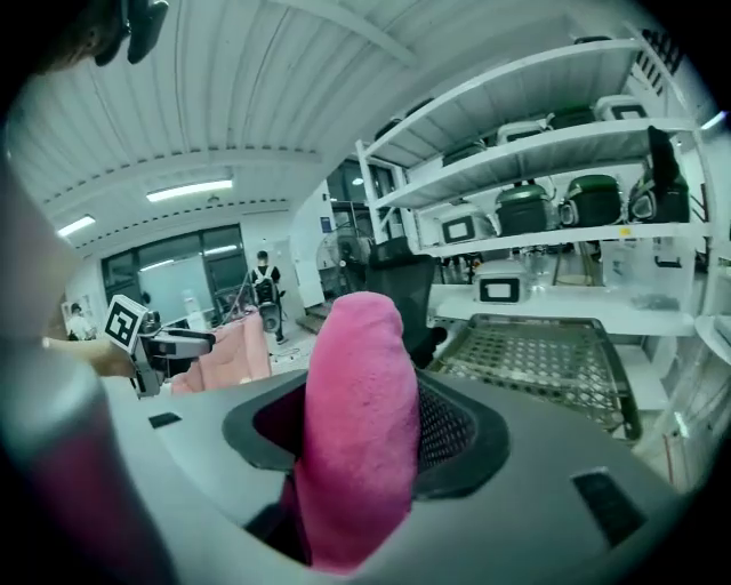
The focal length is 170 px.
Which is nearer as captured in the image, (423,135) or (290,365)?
(423,135)

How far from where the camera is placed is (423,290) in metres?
0.94

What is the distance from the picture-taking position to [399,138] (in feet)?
3.13

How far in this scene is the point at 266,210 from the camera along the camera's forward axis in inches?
135.50

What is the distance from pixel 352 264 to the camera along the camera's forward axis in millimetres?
1837

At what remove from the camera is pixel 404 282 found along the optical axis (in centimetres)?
103.0

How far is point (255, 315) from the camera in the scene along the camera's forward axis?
39.28 inches

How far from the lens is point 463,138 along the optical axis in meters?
0.97

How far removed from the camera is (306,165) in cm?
222.2

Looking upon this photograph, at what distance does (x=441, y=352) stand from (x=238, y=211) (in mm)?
4367

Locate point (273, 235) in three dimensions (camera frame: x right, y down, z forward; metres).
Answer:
(-2.142, -1.229, 3.629)

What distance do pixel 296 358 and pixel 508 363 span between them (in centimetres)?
222.6

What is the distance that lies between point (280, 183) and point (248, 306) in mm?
2680

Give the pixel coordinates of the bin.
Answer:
[537, 354]

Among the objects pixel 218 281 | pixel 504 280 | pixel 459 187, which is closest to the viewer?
pixel 504 280

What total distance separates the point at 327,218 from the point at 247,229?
2048mm

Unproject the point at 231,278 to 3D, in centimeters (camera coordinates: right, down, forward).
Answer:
(-301.9, -24.5, 329.8)

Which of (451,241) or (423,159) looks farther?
(423,159)
